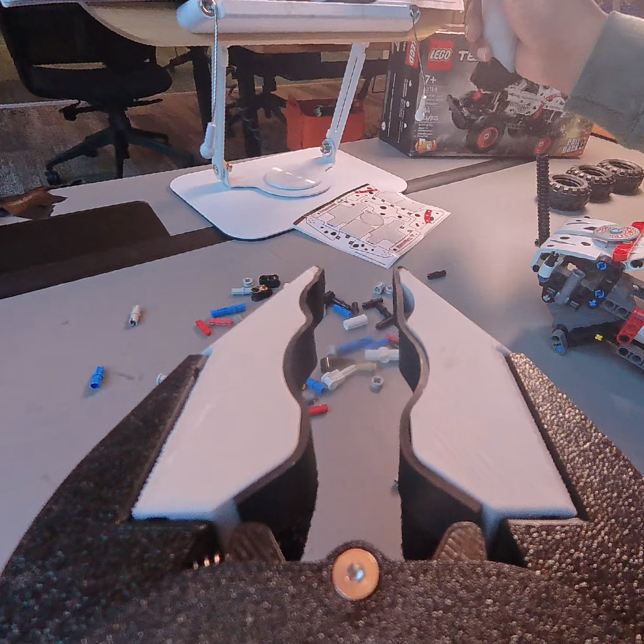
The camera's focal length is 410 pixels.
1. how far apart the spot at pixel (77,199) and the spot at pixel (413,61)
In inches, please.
15.9 in
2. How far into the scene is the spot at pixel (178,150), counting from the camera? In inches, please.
89.8 in
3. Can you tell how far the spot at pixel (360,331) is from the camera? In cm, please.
28.0 cm
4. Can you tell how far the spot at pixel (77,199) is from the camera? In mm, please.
430 mm
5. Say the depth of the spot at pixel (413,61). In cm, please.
47.8 cm
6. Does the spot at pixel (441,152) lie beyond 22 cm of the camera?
Yes
